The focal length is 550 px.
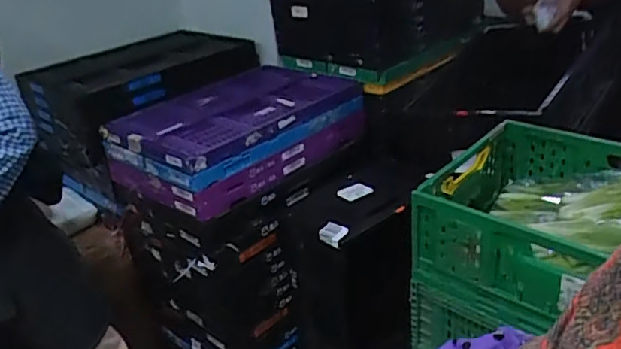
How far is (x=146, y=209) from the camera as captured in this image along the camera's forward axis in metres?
1.316

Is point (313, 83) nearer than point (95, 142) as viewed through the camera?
No

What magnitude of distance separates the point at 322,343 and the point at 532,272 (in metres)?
0.603

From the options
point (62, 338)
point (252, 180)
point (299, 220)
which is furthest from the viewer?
point (299, 220)

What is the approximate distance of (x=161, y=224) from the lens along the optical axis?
1.306 metres

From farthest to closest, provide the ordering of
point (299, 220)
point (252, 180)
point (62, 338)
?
point (299, 220)
point (252, 180)
point (62, 338)

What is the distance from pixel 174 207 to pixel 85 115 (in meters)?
0.318

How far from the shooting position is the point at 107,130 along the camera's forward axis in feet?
4.214

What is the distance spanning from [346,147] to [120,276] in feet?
2.229

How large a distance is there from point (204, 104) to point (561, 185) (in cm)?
85.0

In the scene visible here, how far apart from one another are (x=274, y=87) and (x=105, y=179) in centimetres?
48.6

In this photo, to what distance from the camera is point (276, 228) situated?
4.368ft

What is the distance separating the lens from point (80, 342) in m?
0.954

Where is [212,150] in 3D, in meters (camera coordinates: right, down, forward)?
(-0.202, -0.050, 1.133)

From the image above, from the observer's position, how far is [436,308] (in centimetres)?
114.0

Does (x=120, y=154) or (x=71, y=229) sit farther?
(x=71, y=229)

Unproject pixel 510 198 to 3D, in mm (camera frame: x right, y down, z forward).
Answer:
(435, 52, 1199)

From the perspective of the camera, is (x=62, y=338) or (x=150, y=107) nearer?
(x=62, y=338)

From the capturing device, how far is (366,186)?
1.390m

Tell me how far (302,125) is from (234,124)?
17.9 cm

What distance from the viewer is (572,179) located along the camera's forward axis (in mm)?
1175

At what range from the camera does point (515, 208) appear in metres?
1.171

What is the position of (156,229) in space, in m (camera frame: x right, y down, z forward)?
(-0.373, 0.132, 1.328)
